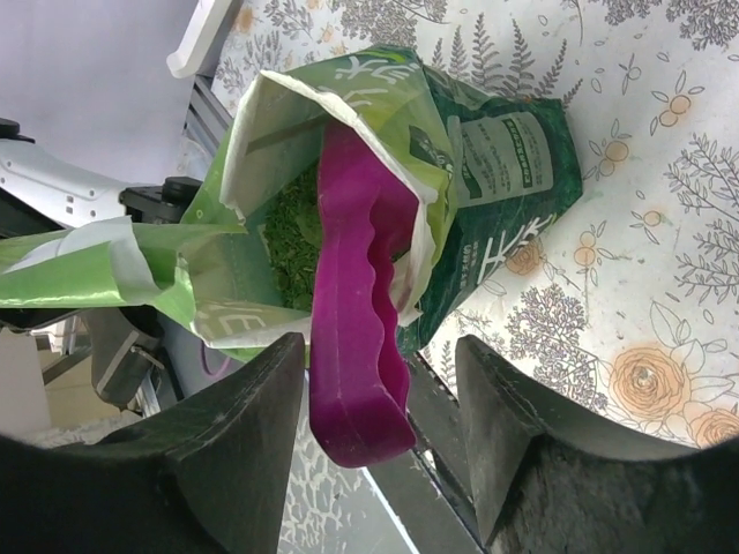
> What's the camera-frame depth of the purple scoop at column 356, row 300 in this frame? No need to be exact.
13 cm, roughly.
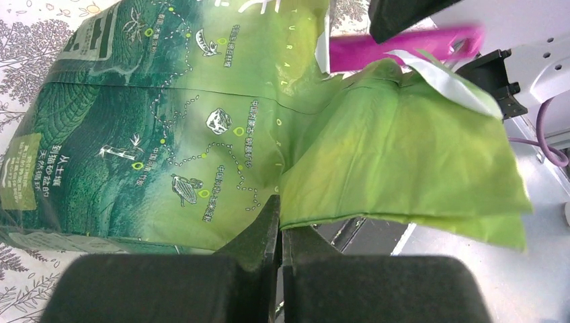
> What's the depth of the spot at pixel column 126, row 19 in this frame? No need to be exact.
18 cm, roughly.
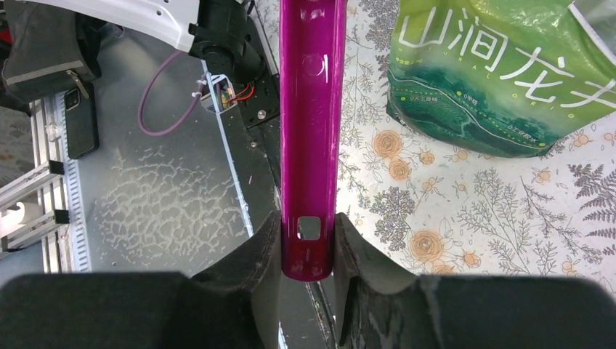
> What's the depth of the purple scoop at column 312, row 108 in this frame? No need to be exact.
11 cm, roughly.
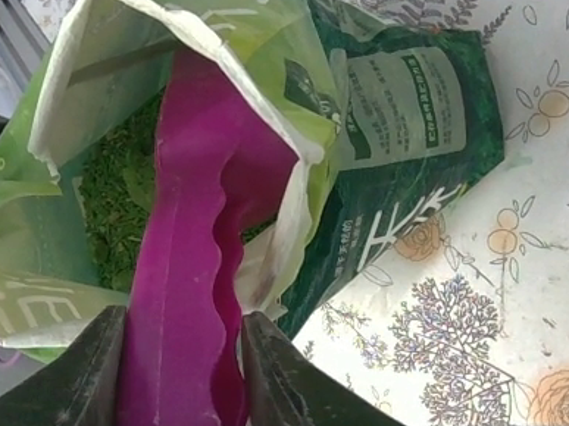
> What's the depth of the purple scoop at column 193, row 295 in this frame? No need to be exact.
13 cm, roughly.
